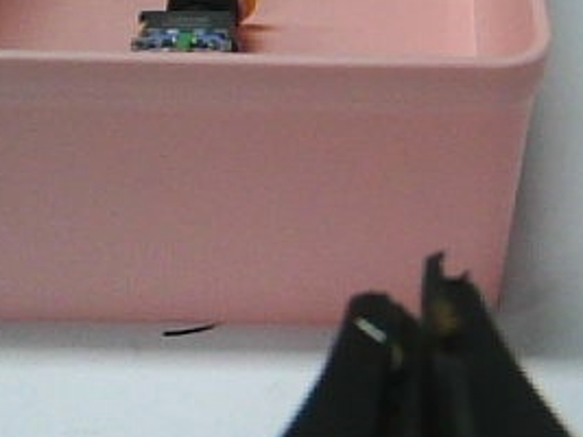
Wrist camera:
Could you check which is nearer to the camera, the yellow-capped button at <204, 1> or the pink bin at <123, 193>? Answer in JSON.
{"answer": "pink bin"}
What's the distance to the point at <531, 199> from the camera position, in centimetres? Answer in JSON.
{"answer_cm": 37.2}
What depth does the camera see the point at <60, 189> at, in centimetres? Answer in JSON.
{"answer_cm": 30.0}
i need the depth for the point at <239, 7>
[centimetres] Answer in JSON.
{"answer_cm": 43.3}
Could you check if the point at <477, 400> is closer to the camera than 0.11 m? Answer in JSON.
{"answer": true}
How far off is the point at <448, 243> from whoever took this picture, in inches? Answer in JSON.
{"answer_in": 11.8}
